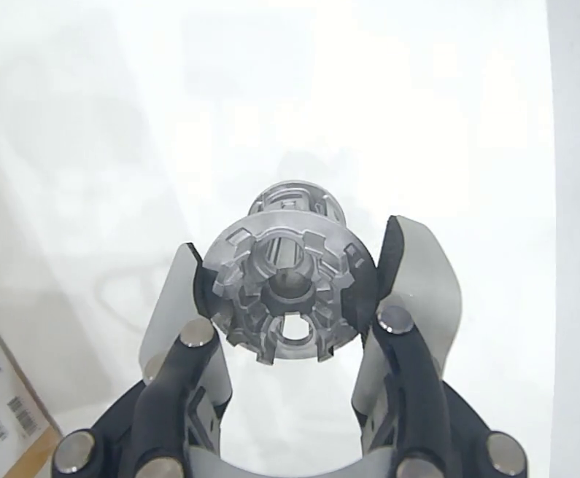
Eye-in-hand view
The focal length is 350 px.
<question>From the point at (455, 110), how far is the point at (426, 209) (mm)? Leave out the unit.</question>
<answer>57</answer>
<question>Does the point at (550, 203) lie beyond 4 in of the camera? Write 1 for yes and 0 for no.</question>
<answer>1</answer>
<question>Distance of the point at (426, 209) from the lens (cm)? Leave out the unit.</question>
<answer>20.2</answer>
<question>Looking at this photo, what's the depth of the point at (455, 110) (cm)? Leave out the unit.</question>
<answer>18.2</answer>
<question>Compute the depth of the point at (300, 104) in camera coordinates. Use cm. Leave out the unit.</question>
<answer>19.0</answer>
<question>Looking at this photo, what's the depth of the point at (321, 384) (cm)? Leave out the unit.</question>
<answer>25.4</answer>
